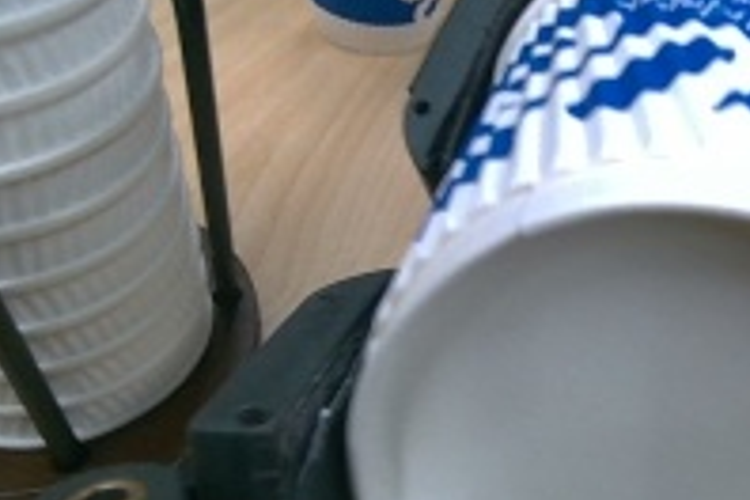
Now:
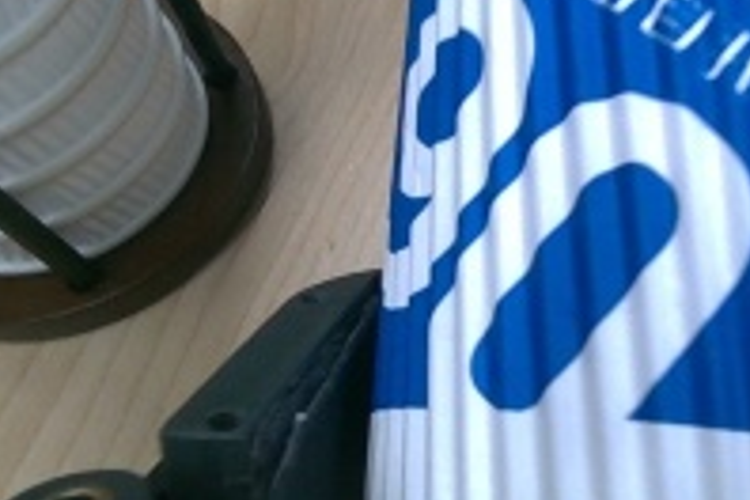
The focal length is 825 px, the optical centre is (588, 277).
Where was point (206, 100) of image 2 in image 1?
[213, 313]
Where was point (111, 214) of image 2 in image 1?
[113, 403]
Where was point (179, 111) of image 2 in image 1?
[193, 322]
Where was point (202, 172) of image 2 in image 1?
[196, 376]
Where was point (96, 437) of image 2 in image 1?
out of view
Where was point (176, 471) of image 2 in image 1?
on the gripper
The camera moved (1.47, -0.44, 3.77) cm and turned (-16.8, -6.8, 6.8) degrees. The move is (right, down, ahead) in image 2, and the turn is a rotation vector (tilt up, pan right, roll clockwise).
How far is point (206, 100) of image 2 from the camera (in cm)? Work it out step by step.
Same point in image 1: (213, 313)
Lens distortion: small
Corrected for the turn = (213, 313) rotated by (16.8, 6.8, -6.8) degrees = (311, 109)
Disparity in x = 311 - 206 = 105 px
Pixels from centre = 311 - 588 = -277 px
Depth = (focal length * move right - pixels from centre * move ahead) / disparity = (825 * 1.47 - (-277) * 3.77) / 105 = (1212.75 - (-1044.29)) / 105 = 2257.04 / 105 = 21.5 cm
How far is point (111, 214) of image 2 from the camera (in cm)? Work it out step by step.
Same point in image 1: (113, 403)
Lens distortion: small
Corrected for the turn = (113, 403) rotated by (16.8, 6.8, -6.8) degrees = (243, 206)
Disparity in x = 243 - 111 = 132 px
Pixels from centre = 243 - 588 = -345 px
Depth = (focal length * move right - pixels from centre * move ahead) / disparity = (825 * 1.47 - (-345) * 3.77) / 132 = (1212.75 - (-1300.65)) / 132 = 2513.4 / 132 = 19.0 cm
